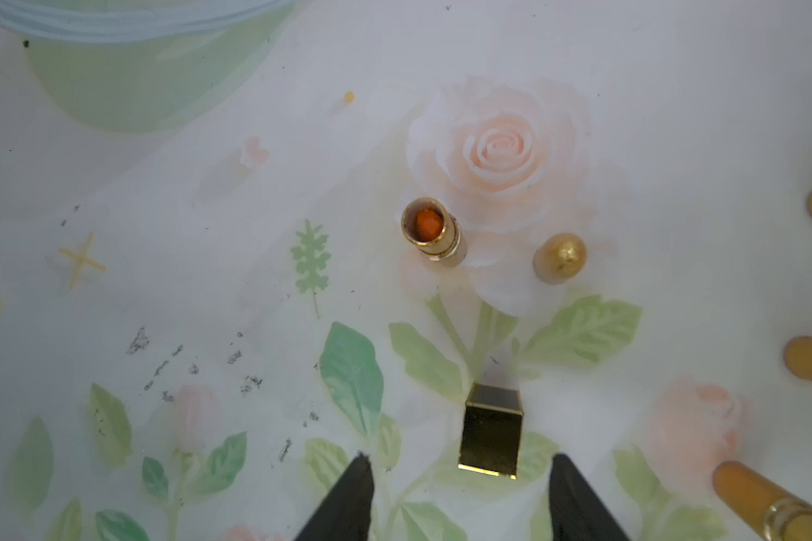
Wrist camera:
Query: the small rounded gold cap @ (561, 258) relative to the jaws, all three axes please
In centimetres, please. Format: JSON Count left and down and forward as positive.
Result: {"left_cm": -3.8, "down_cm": -2.6, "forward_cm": 6.5}
Query: Tell me the along-axis distance from the gripper's tips to the small gold box @ (492, 425). In centimetres, please. Format: JSON
Result: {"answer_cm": 3.4}
Query: lateral offset of the small gold box @ (492, 425) from the gripper fingers in centimetres? Format: JSON Use signs: + is left.
Result: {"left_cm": -1.1}
